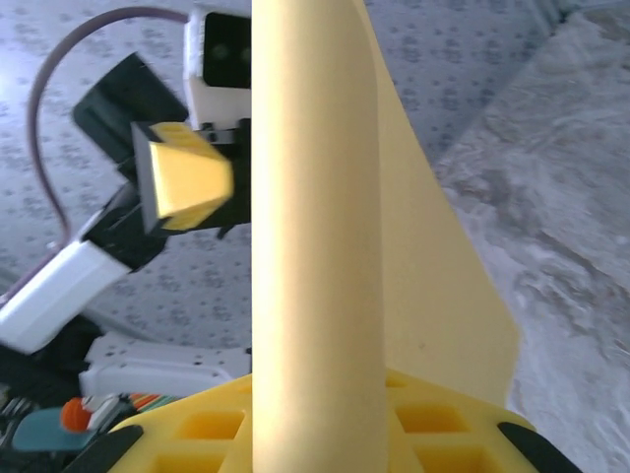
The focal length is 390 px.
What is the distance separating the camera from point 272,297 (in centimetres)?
5.7

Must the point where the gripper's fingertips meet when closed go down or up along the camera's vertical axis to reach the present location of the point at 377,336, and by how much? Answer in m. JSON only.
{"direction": "up", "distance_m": 0.020}

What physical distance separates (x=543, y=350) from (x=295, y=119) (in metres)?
0.432

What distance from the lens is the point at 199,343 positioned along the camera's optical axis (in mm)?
844

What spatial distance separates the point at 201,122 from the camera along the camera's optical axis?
246 millimetres

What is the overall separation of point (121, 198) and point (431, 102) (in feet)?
2.031

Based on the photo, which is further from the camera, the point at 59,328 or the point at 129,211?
the point at 59,328

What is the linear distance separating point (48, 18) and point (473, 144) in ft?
2.273

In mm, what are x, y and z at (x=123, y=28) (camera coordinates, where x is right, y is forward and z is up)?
(-287, 566, 311)

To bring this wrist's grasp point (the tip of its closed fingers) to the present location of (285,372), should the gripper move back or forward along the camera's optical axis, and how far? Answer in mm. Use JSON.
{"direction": "back", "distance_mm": 40}

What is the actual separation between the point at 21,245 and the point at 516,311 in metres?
0.773

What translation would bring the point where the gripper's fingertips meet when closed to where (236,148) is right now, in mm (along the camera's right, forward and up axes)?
(-53, 159, 94)

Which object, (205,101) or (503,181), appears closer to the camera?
(205,101)

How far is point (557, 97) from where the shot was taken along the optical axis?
58.2cm

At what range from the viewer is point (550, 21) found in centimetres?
72.0

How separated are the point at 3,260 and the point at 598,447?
858 mm

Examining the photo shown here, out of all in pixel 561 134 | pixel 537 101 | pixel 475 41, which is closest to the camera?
pixel 561 134

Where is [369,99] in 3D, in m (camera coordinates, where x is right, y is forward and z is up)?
(0.009, 0.063, 0.023)

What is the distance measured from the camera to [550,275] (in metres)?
0.434

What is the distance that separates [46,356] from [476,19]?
849 millimetres

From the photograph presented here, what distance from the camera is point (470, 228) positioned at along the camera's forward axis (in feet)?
1.857

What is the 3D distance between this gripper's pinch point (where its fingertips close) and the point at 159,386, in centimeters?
42.9

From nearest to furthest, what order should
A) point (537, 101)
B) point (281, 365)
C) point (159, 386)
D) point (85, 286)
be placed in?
point (281, 365) → point (85, 286) → point (159, 386) → point (537, 101)

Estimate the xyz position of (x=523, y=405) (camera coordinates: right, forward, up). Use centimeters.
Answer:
(20.6, 37.9, -16.8)

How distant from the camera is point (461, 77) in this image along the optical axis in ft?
2.430

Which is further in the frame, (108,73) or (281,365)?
(108,73)

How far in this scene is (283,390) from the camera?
5.3cm
